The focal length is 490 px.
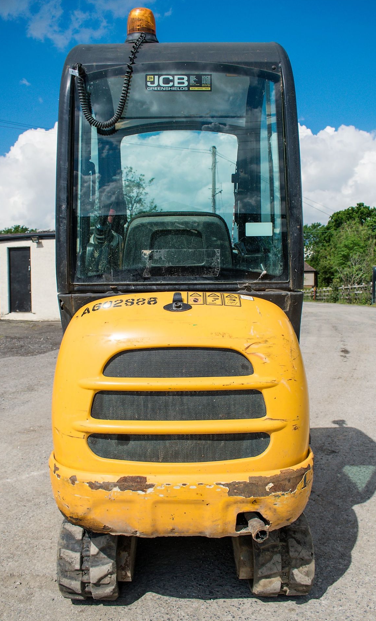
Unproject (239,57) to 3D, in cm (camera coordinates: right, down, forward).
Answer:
(33, -159, 307)

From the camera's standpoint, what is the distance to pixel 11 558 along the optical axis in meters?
3.09

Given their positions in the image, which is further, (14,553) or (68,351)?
(14,553)

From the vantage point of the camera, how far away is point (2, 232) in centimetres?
6517

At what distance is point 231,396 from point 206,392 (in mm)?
119

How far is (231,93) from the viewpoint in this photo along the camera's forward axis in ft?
10.2

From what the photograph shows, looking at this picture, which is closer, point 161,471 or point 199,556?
point 161,471

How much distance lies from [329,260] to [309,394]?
55586mm

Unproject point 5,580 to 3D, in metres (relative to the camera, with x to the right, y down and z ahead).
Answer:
(-1.07, 1.58, 2.85)

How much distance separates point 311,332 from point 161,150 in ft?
37.7

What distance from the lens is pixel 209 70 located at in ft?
10.1

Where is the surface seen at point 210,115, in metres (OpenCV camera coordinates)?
(0.14, -1.24, 3.11)

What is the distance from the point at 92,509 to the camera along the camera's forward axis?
2.35 meters

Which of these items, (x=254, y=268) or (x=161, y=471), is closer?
(x=161, y=471)

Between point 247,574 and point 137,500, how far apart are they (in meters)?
0.88

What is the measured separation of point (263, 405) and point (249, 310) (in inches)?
19.4

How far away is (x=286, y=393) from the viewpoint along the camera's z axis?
237 cm

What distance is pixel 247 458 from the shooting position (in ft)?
7.74

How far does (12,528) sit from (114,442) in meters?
1.64

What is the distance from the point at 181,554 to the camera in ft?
10.4

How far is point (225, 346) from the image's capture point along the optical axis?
2.36 metres
